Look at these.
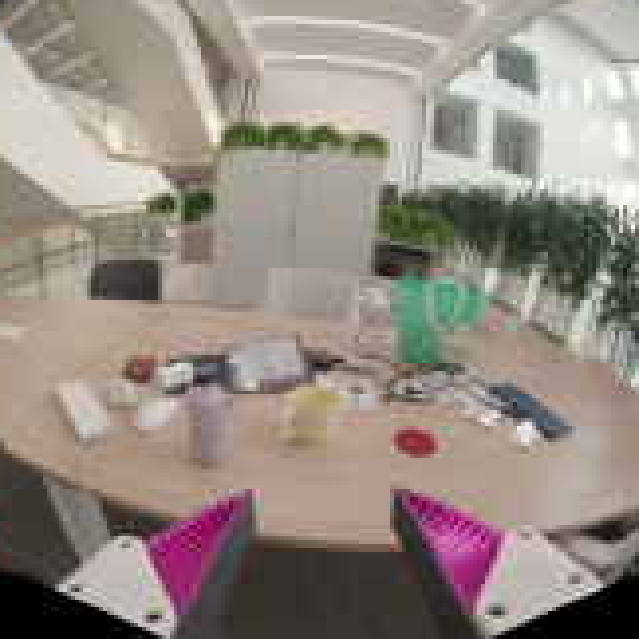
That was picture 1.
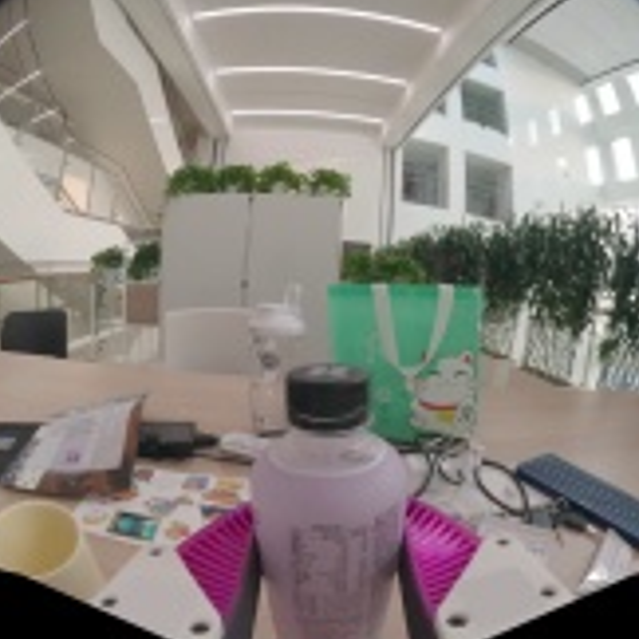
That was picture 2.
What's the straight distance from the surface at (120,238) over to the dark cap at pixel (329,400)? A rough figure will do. Around 594 cm.
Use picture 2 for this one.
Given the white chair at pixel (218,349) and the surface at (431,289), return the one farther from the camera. The white chair at pixel (218,349).
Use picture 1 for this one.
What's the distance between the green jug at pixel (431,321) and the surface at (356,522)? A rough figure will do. Around 69 cm.
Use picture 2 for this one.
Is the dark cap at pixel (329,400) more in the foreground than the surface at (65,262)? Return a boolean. True
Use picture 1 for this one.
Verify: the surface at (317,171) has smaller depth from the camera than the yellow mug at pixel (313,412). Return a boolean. False
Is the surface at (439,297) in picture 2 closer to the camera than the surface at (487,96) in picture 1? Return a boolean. True
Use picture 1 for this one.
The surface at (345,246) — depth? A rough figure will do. Around 318 cm.
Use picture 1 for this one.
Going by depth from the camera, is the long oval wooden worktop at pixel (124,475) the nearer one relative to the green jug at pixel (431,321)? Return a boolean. True
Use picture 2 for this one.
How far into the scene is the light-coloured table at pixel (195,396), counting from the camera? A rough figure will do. Around 69 cm.
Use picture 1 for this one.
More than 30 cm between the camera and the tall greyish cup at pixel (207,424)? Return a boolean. True
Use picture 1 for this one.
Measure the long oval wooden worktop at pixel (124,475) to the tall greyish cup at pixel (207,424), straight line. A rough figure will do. Around 18 cm.
